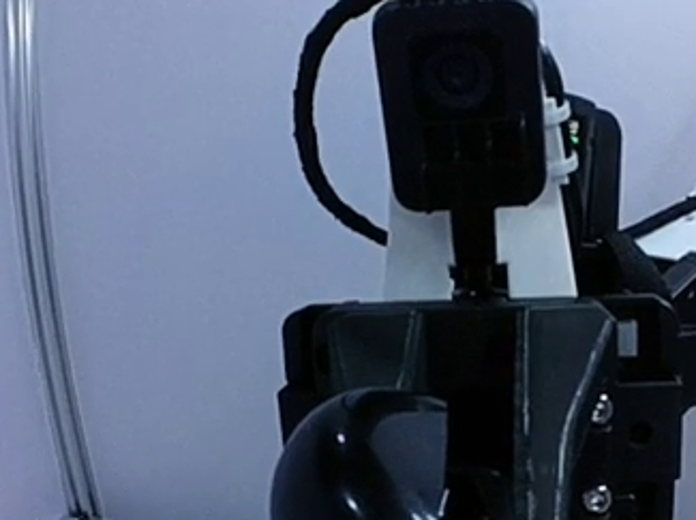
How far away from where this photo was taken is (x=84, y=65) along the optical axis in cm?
81.1

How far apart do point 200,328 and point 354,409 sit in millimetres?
749

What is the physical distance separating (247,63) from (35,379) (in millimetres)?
460

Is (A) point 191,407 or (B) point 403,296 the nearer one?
(B) point 403,296

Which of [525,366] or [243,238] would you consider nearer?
[525,366]

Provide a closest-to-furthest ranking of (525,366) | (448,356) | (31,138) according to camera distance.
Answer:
(525,366) < (448,356) < (31,138)

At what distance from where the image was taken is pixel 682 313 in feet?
0.94

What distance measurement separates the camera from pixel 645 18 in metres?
0.62

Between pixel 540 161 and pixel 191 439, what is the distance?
2.511 ft

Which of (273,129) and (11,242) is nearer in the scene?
(273,129)

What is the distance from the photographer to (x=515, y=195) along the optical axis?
16.8 centimetres

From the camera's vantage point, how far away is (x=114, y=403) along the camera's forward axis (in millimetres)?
886

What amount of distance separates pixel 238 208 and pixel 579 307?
0.65 metres

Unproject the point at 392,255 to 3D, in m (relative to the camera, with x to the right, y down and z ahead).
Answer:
(0.012, -0.001, 0.201)

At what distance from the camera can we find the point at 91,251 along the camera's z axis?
0.85 metres

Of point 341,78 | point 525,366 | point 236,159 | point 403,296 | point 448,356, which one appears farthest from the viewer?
point 236,159

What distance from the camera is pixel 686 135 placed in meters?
0.63

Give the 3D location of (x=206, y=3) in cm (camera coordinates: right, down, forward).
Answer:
(-15.2, -26.5, 75.1)

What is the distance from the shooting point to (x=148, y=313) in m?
0.84

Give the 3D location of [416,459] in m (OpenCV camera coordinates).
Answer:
(0.008, 0.025, 0.092)

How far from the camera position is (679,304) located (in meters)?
0.28

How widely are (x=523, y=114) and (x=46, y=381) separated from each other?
85.3 cm

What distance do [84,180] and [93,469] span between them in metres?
0.37
